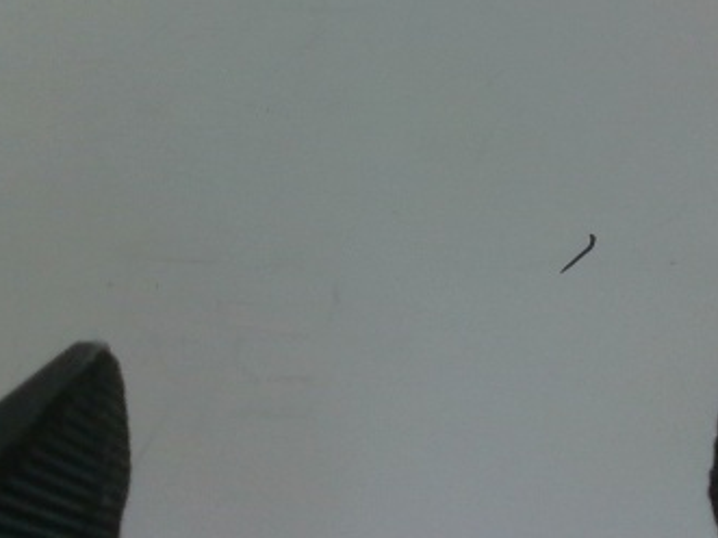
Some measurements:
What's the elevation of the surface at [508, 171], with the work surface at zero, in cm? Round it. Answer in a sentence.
Its height is 0 cm.
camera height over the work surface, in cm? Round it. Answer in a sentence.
The camera is at 23 cm.
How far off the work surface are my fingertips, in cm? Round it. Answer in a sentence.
The drop is 13 cm.
